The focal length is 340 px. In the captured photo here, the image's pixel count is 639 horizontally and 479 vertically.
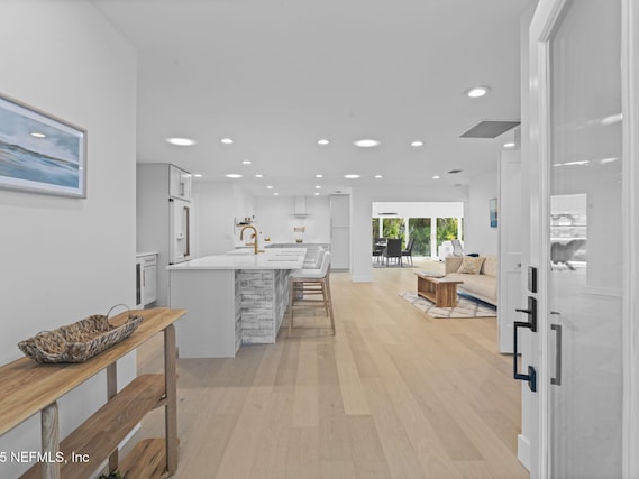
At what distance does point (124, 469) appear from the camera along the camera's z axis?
1677 millimetres

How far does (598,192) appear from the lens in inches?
31.5

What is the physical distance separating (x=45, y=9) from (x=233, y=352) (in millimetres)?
2872

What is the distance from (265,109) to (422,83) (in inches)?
56.8

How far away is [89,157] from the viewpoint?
1779 mm

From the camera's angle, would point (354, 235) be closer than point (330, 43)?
No

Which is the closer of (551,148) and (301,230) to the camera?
(551,148)

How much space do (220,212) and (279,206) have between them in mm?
3608

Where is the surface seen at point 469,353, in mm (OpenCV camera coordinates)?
(1535, 1167, 3407)

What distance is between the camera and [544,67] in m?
1.03

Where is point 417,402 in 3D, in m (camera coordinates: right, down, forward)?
(0.71, 1.18, 2.44)

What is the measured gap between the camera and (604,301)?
30.5 inches

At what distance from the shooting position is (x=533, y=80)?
1.08m

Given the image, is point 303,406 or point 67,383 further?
point 303,406

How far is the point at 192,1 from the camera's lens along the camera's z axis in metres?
1.75

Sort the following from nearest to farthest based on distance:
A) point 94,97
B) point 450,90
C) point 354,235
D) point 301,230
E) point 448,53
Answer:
point 94,97, point 448,53, point 450,90, point 354,235, point 301,230

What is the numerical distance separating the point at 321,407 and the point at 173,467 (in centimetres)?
99

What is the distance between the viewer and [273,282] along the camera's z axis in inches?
148

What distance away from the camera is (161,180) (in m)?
5.82

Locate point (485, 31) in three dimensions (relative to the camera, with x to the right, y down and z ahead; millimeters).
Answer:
(996, -1243, 2002)

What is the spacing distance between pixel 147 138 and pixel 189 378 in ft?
9.63

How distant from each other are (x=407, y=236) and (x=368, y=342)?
1141 centimetres

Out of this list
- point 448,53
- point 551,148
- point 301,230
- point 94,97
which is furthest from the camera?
point 301,230
